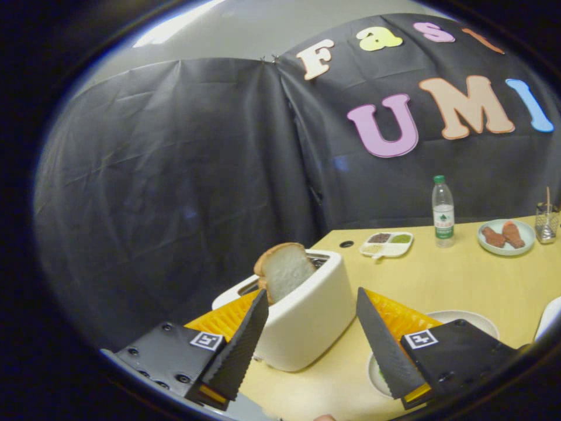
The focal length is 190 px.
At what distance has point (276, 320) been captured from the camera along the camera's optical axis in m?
0.18

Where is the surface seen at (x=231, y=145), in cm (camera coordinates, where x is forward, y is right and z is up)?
(76.2, -22.1, 31.6)

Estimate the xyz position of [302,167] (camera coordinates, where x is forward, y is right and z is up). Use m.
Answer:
(0.970, 0.108, 0.257)

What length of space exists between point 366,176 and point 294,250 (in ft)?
2.41

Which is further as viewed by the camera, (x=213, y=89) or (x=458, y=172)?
(x=213, y=89)

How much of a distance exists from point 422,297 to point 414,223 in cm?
57.3

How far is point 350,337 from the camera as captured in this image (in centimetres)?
25.2

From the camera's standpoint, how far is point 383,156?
2.431 feet

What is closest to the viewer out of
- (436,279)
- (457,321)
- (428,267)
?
(457,321)

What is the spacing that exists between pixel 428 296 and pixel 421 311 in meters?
0.05

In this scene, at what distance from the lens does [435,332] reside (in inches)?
1.83

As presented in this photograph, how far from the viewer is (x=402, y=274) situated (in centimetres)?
37.8

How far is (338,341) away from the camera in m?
0.25

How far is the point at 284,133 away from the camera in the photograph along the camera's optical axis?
3.009 feet

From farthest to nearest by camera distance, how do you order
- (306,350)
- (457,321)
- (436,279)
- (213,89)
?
(213,89) → (436,279) → (306,350) → (457,321)

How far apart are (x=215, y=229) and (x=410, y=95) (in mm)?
1010

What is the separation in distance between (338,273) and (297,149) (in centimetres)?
83.7

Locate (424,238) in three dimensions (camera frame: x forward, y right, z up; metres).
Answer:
(0.497, 0.471, -0.106)

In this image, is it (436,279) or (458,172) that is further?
(458,172)

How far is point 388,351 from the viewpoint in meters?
0.06

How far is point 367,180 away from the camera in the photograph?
2.741 feet

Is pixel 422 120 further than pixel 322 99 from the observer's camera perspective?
No

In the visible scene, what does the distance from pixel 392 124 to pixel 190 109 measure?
2.872ft
